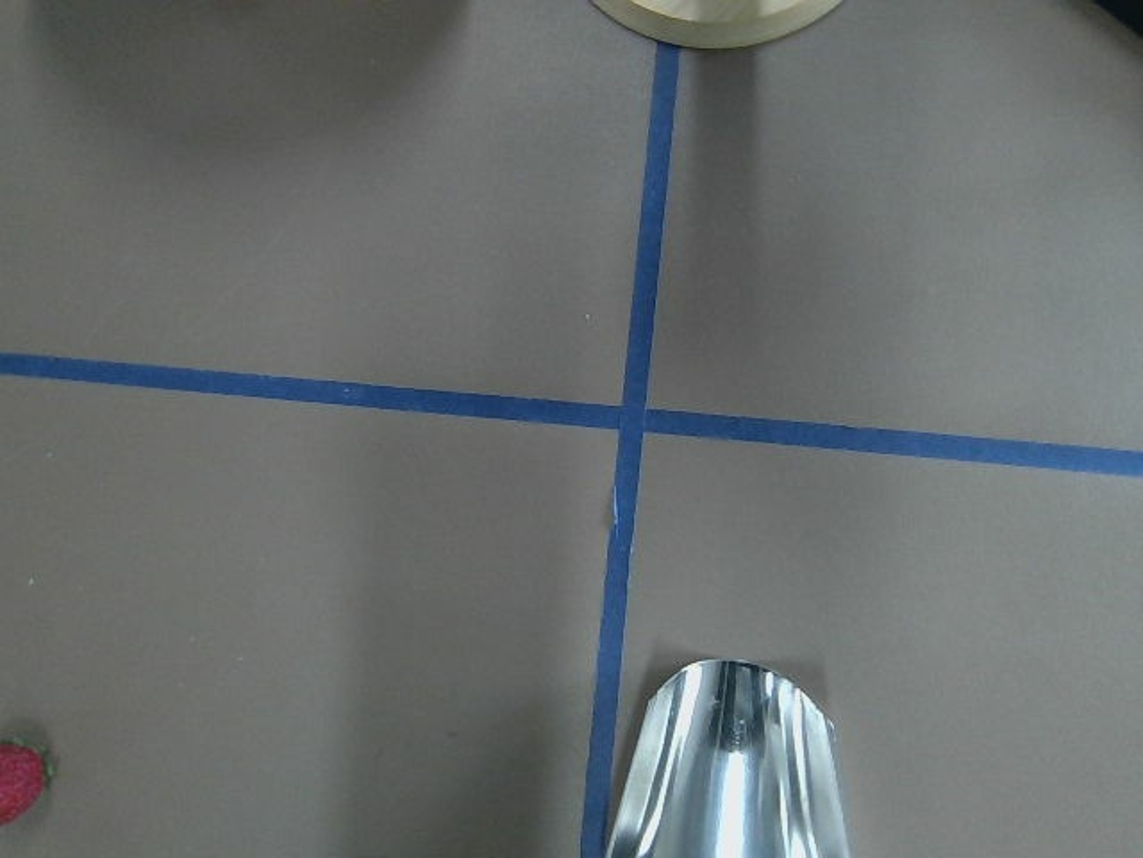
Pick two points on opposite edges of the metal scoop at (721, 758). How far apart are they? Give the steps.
Physical size ≈ 7.9 cm
Edge pixels: (634, 758), (834, 758)
Size in the image = 834 - 634 = 200 px
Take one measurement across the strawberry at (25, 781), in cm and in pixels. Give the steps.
Physical size ≈ 2.7 cm
Edge pixels: (25, 744), (25, 810)
Size in the image = 810 - 744 = 66 px
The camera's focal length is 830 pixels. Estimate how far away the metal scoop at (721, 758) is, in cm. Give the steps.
Depth = focal length · physical size / size in the image = 830 · 7.9 / 200 = 32.8 cm
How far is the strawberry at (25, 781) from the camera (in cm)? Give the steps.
Depth = focal length · physical size / size in the image = 830 · 2.7 / 66 = 34.0 cm
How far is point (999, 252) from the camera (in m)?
0.341
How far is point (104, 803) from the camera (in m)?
0.362
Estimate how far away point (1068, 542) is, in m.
0.335
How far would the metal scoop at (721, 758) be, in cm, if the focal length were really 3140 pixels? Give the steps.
Depth = focal length · physical size / size in the image = 3140 · 7.9 / 200 = 124.0 cm
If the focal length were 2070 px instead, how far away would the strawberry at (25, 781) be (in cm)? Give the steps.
Depth = focal length · physical size / size in the image = 2070 · 2.7 / 66 = 84.7 cm
